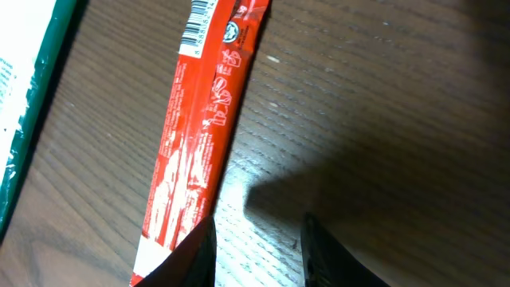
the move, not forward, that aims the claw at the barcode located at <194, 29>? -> Move the gripper 24mm left and 69mm up.
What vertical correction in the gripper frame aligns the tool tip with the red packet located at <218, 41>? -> It's 65mm up in the gripper's frame.
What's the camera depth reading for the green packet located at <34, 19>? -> I'd estimate 129mm.
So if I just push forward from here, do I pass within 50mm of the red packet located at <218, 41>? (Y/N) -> N
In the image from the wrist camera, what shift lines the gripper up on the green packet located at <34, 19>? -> Roughly 110mm left and 74mm up.
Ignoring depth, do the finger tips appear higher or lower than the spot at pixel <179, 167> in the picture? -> The finger tips are lower in the picture.
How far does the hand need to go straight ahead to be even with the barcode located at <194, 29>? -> 40mm in the pointing direction.
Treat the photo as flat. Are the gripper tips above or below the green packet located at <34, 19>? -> In the photo, the gripper tips are below the green packet located at <34, 19>.
